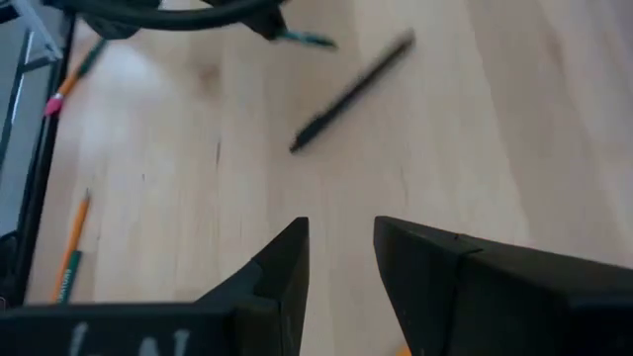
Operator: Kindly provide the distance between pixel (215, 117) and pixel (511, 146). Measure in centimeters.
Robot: A straight line from pixel (215, 117) to pixel (511, 146) would be 25.8 cm long.
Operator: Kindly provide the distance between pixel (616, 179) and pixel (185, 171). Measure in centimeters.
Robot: A straight line from pixel (616, 179) to pixel (185, 171) would be 33.6 cm long.
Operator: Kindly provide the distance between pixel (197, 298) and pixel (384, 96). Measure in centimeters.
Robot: A straight line from pixel (197, 298) to pixel (384, 96) would be 23.2 cm long.
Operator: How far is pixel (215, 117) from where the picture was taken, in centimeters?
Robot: Pixel (215, 117) sits 31.8 cm from the camera.
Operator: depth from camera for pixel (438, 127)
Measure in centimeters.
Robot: The z-distance from the camera to pixel (438, 127) is 24.5 cm.
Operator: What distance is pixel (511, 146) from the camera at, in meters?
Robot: From the lens, pixel (511, 146) is about 0.224 m away.
